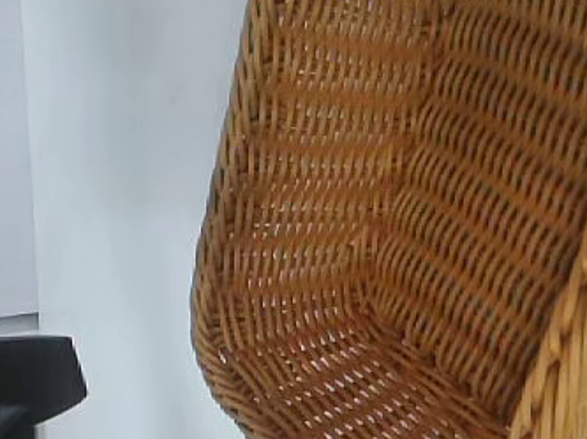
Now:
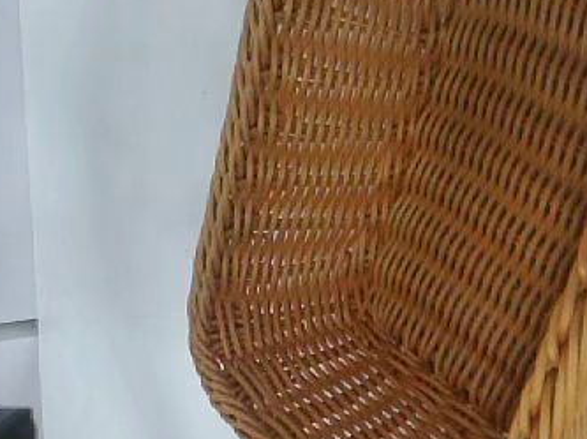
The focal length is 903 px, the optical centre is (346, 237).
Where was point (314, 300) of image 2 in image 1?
[316, 294]
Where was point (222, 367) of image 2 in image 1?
[224, 360]
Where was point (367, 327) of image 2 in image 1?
[369, 320]
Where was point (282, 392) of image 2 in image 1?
[284, 385]
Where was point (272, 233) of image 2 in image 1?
[273, 226]
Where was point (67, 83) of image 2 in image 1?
[69, 76]
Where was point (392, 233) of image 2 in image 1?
[394, 226]
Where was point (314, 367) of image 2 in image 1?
[316, 360]
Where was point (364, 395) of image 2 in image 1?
[365, 389]
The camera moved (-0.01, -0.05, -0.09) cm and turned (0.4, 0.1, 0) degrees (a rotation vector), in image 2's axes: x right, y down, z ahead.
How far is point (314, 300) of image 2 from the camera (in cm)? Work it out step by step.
Match in image 1: (316, 294)
Lens distortion: small
Without the rotation = (316, 294) rotated by (-0.4, -0.1, 0) degrees = (314, 300)
Shift in x = 314 - 314 = 0 px, too small to triangulate
Estimated depth ≈ 39.0 cm
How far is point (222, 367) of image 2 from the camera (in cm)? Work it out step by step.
Match in image 1: (224, 360)
Lens distortion: small
Without the rotation = (224, 360) rotated by (-0.4, -0.1, 0) degrees = (222, 366)
Shift in y = 366 - 367 = -1 px, too small to triangulate
Estimated depth ≈ 37.3 cm
